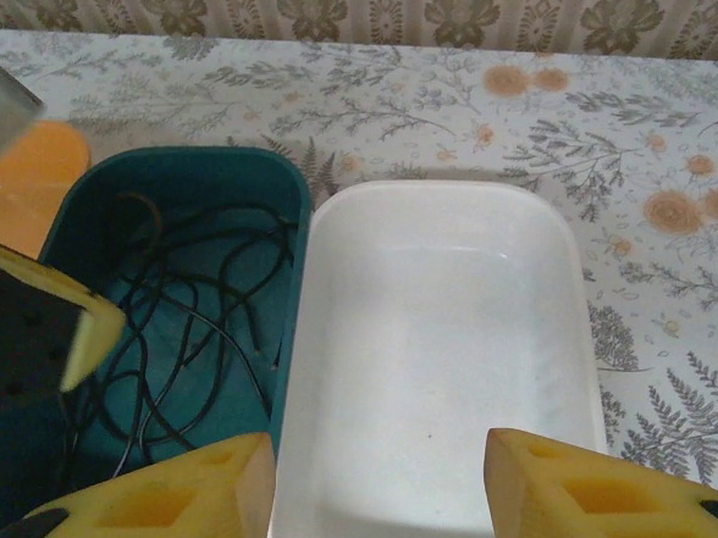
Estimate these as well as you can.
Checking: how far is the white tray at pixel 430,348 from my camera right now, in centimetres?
It's about 31.6cm away.
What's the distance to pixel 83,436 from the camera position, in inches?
It's about 12.0in away.
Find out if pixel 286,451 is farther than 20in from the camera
nope
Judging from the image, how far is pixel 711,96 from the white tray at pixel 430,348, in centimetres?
roughly 33.5cm
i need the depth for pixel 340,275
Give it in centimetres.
That's 33.9cm.
